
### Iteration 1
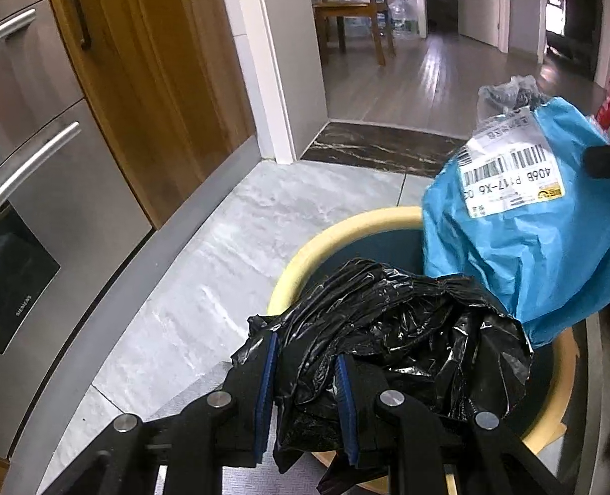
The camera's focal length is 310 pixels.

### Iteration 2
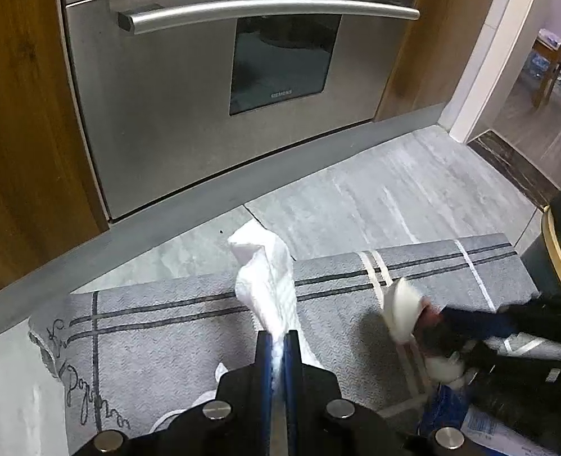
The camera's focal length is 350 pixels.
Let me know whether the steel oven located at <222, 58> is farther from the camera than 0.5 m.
No

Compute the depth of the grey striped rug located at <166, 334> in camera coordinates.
0.251 m from the camera.

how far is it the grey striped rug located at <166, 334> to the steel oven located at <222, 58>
Estimated: 0.329 m.

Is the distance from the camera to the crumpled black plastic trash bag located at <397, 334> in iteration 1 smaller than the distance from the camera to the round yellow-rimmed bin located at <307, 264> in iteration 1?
Yes

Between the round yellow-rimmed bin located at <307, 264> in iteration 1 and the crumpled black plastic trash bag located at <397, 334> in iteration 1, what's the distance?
About 0.150 m apart.

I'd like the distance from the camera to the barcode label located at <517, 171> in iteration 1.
About 0.165 m from the camera.

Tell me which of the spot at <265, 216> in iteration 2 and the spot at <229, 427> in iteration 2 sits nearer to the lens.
The spot at <229, 427> in iteration 2 is closest.

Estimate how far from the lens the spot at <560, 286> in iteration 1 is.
Depth: 0.141 m.

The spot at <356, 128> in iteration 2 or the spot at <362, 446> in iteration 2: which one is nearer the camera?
Closer: the spot at <362, 446> in iteration 2

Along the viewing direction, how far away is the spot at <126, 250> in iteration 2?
About 0.526 m from the camera.

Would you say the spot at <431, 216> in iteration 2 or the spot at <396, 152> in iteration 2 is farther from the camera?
The spot at <396, 152> in iteration 2 is further away.

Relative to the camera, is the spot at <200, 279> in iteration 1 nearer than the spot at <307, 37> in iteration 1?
Yes

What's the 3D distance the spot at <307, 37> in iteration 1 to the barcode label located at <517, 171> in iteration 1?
Roughly 0.852 m.

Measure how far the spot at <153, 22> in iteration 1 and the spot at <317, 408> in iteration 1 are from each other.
I get 0.665 m.

